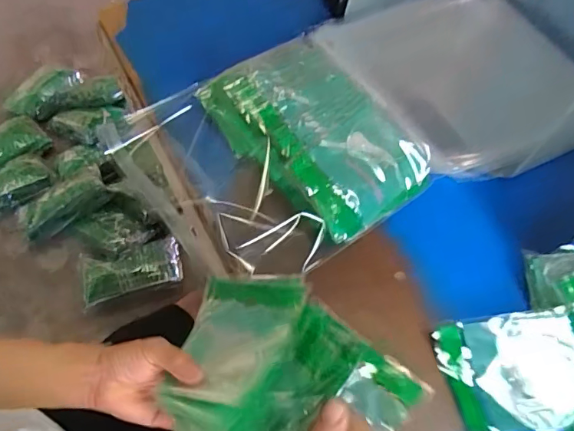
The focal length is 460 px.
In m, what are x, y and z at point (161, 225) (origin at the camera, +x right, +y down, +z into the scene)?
(-0.365, 0.032, 1.278)

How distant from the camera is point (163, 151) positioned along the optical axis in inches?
22.80

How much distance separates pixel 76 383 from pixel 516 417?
409mm

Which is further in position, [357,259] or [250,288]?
[357,259]

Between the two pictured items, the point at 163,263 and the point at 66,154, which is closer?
the point at 163,263

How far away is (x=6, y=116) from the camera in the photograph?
150.8 cm

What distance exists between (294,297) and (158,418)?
16.8 centimetres

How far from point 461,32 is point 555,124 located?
12.46 inches

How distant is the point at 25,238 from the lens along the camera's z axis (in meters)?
1.257

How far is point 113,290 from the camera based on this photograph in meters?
1.147

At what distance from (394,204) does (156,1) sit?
1.672 ft

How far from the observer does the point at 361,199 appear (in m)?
0.518

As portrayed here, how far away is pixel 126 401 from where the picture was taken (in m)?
0.396

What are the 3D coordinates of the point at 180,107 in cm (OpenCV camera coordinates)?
(-14.2, -13.9, 60.0)

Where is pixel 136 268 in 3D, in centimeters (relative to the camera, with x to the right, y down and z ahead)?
(-41.3, 14.5, 119.4)

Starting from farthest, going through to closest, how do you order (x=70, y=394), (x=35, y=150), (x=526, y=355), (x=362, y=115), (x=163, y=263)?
(x=35, y=150), (x=163, y=263), (x=362, y=115), (x=526, y=355), (x=70, y=394)

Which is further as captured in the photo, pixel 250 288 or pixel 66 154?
pixel 66 154

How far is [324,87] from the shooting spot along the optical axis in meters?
0.570

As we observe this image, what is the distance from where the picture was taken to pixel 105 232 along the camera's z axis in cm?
126.4

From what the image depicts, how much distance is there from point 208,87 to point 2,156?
1.151 m

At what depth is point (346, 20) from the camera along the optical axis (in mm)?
737

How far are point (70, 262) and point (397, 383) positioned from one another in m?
1.075

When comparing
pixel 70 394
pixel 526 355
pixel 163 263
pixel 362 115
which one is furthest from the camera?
pixel 163 263
